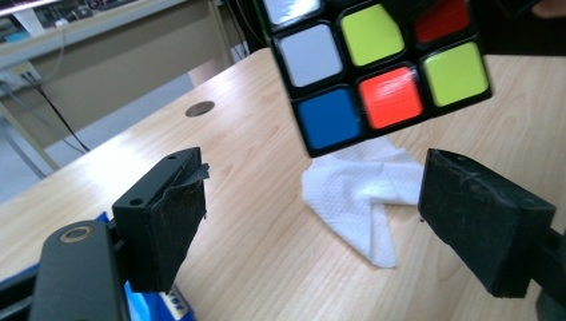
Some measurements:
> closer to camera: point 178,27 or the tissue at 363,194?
tissue at 363,194
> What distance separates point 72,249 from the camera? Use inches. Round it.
2
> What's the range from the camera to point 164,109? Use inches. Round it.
20
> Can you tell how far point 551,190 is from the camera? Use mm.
212
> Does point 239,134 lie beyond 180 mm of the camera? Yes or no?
Yes
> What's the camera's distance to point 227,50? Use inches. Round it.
74
